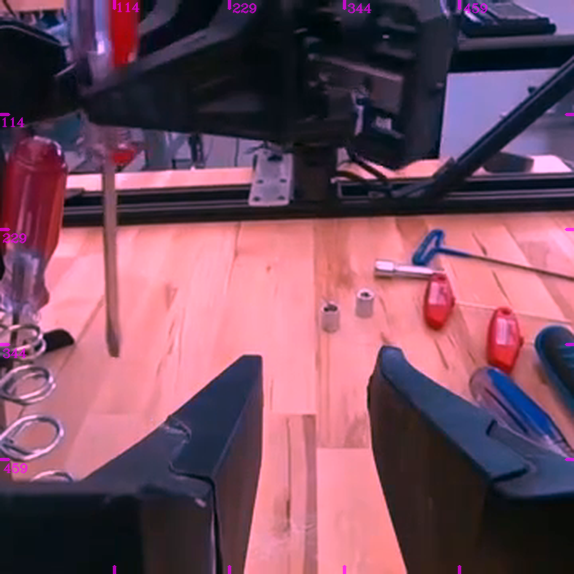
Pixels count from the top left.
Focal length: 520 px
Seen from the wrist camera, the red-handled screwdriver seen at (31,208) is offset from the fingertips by 13.0 cm to the left.
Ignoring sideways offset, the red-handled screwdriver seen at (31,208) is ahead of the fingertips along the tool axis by 15.7 cm.
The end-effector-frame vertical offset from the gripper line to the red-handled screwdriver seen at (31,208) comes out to 0.8 cm up.
